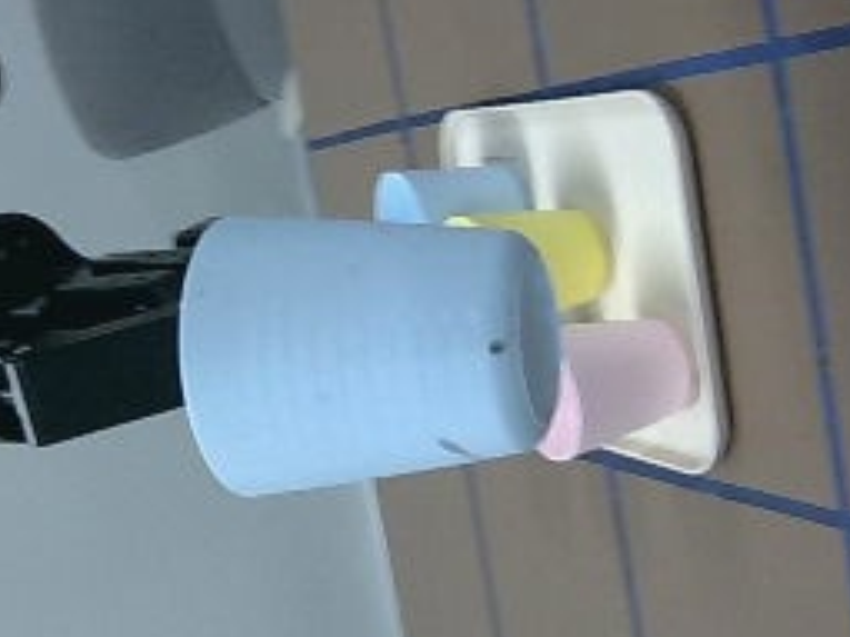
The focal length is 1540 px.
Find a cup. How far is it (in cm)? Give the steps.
Location: (625, 368)
Opposite edges: (616, 321), (616, 438)
Span in the image = 438 - 321 = 117 px
Real span ~ 6.7 cm
Depth = focal length * real span / span in the image = 1540 * 6.7 / 117 = 88.2 cm
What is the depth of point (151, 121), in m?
2.16
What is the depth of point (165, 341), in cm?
43.6
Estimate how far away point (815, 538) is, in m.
0.81
